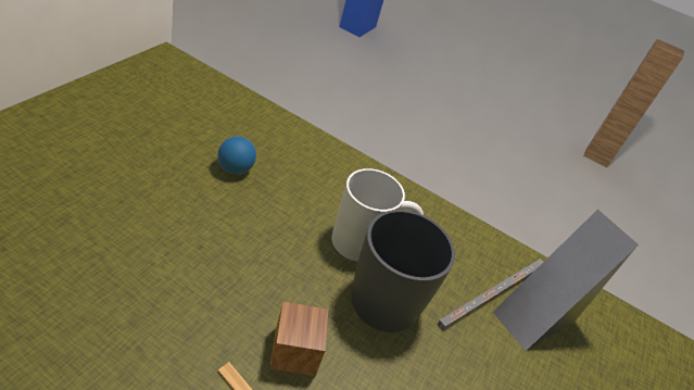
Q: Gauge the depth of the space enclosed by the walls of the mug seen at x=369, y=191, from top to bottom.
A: roughly 9 centimeters
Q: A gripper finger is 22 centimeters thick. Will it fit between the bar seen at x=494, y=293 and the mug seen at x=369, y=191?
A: no
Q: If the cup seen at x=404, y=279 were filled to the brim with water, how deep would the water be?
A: roughly 10 centimeters
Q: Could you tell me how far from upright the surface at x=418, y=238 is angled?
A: roughly 2 degrees
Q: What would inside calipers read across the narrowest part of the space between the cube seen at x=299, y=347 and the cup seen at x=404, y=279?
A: roughly 5 centimeters
